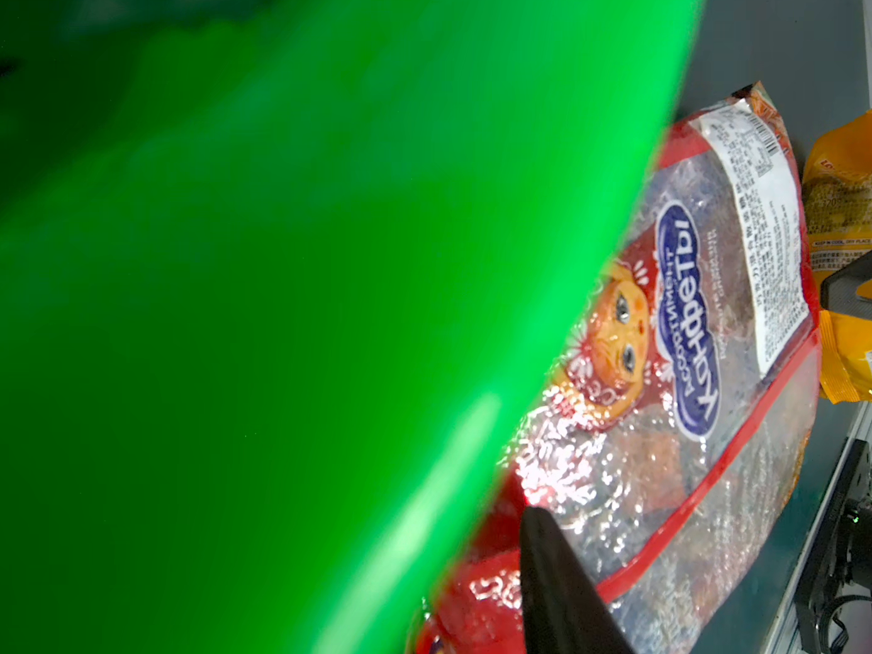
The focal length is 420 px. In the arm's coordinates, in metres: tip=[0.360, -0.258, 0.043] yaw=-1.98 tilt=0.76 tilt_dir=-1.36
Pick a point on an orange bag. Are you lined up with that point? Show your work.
Orange bag: at (864, 173)
Spot straight below the gripper: (467, 528)
Error right in the image ≈ 0.312 m
Error up in the image ≈ 0.108 m
Image right, in the arm's axes = (cos(yaw), sin(yaw)) = (cos(-1.98), sin(-1.98)) = (-0.398, -0.917)
Image up, in the arm's axes = (-sin(yaw), cos(yaw)) = (0.917, -0.398)
Move = error right × image right + error up × image up = 0.312 × (-0.398, -0.917) + 0.108 × (0.917, -0.398) = (-0.025, -0.329) m
New position = tip + move = (0.360, -0.258) + (-0.025, -0.329) = (0.335, -0.587) m
Length of the move = √((-0.025)² + (-0.329)²) = 0.330 m
Lined up (within 0.02 m)? 0.330 ≥ 0.02, so no
